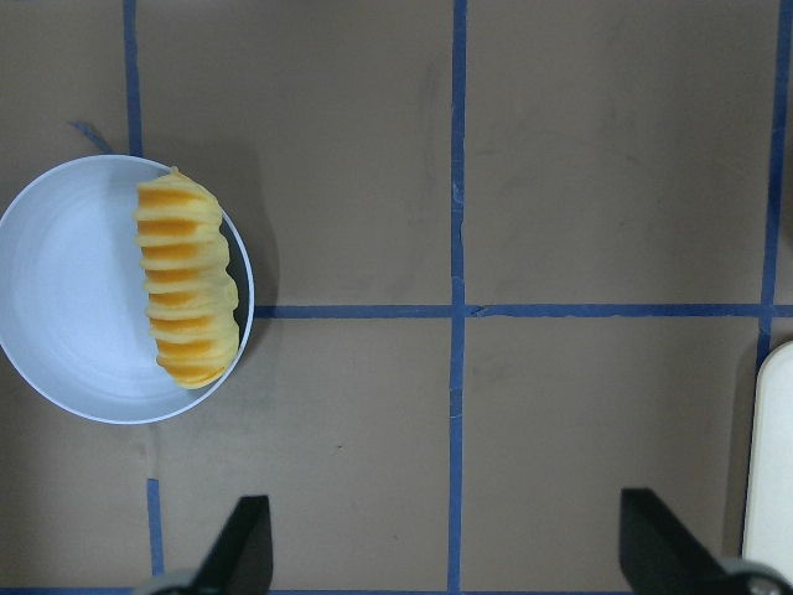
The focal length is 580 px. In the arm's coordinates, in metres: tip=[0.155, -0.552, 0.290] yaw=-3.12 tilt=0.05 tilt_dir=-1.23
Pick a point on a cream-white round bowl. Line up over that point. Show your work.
Cream-white round bowl: pixel (76, 337)
Where the gripper would land: (422, 348)
Error right in the image ~ -0.272 m
Error up in the image ~ 0.014 m
Image right, in the arm's axes = (cos(yaw), sin(yaw)) = (cos(-3.12), sin(-3.12)) = (-1.000, -0.022)
Image up, in the arm's axes = (-sin(yaw), cos(yaw)) = (0.022, -1.000)
Move = error right * image right + error up * image up = -0.272 * (-1.000, -0.022) + 0.014 * (0.022, -1.000) = (0.272, -0.008) m
Target = tip + move = (0.155, -0.552) + (0.272, -0.008) = (0.427, -0.560) m
Distance to move = sqrt(0.272**2 + (-0.008)**2) = 0.272 m
Lined up already (within 0.02 m)? 0.272 >= 0.02, so no
